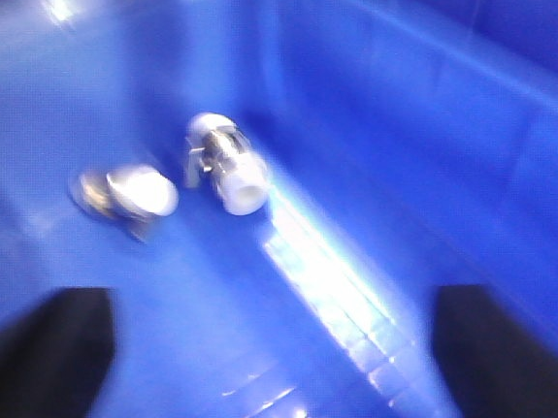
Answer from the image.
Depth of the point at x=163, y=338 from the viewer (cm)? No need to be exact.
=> Roughly 35 cm from the viewpoint.
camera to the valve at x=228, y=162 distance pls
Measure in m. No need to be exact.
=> Roughly 0.40 m from the viewpoint.
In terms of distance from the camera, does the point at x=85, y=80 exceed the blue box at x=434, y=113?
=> Yes
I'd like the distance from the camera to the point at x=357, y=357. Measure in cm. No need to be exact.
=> It's 34 cm away.
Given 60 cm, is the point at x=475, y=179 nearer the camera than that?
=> Yes
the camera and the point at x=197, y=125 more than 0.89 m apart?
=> No
